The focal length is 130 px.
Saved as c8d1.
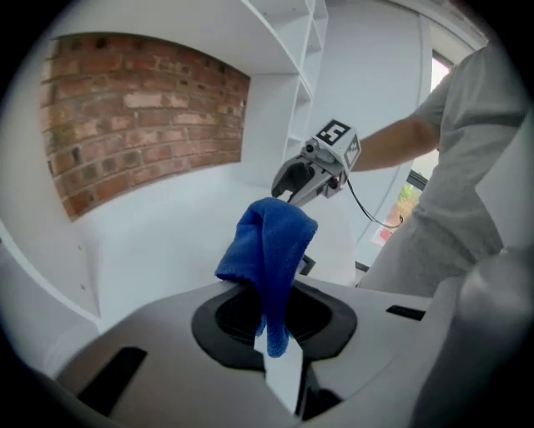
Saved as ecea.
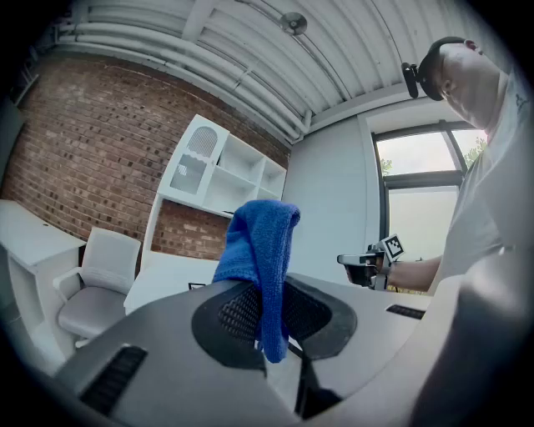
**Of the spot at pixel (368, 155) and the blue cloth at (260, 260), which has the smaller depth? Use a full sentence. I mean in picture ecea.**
Between the spot at pixel (368, 155) and the blue cloth at (260, 260), the lens is nearest to the blue cloth at (260, 260).

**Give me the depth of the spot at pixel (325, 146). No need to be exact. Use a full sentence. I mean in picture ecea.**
From the lens, the spot at pixel (325, 146) is about 142 cm away.

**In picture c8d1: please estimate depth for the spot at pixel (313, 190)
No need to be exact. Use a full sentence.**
Along the camera's viewing axis, the spot at pixel (313, 190) is 21 cm out.

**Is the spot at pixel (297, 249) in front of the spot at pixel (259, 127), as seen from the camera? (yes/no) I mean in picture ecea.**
yes

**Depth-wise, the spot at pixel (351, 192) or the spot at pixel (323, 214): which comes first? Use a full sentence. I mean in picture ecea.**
Out of the spot at pixel (351, 192) and the spot at pixel (323, 214), closest to the camera is the spot at pixel (351, 192).

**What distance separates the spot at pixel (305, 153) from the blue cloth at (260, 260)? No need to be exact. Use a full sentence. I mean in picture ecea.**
The spot at pixel (305, 153) and the blue cloth at (260, 260) sit about 188 cm from each other.

